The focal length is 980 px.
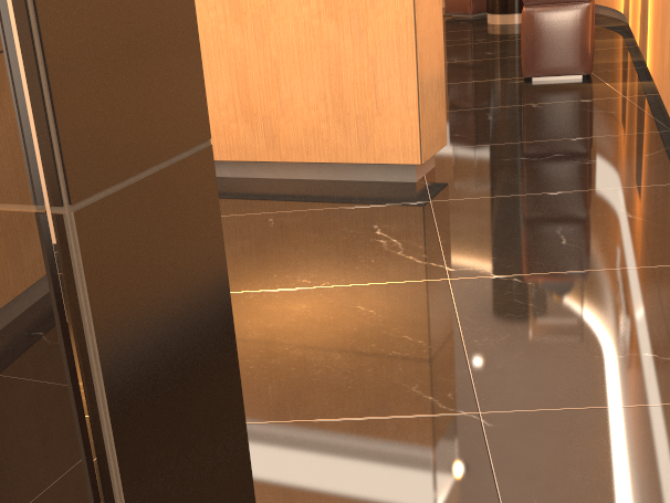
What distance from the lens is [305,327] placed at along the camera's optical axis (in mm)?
3235

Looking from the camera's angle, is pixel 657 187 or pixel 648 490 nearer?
pixel 648 490

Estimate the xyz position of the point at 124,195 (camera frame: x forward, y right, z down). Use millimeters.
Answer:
(1436, -311, -83)

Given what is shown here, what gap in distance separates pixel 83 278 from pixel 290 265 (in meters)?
2.47

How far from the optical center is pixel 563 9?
6862 millimetres

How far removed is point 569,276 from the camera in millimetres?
3492

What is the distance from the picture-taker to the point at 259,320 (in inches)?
131

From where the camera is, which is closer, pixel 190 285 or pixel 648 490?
pixel 190 285

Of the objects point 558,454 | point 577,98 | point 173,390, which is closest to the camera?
point 173,390

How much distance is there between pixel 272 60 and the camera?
4849mm

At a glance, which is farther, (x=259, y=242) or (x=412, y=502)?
(x=259, y=242)

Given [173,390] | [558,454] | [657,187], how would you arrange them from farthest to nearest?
[657,187], [558,454], [173,390]

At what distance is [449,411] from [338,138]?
8.02 feet

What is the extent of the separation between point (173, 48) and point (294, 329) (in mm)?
1789

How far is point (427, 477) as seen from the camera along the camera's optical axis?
233 centimetres

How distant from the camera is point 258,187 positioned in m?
4.99

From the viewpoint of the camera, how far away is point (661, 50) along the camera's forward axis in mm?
5703

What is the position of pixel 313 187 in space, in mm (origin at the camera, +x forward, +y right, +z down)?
(4898, -109, -318)

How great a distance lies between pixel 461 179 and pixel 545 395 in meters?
2.25

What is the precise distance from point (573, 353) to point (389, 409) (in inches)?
24.3

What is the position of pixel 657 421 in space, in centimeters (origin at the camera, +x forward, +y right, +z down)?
(251, 81, 43)

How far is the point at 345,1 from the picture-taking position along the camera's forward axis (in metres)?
4.61

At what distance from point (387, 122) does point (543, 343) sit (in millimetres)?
1986
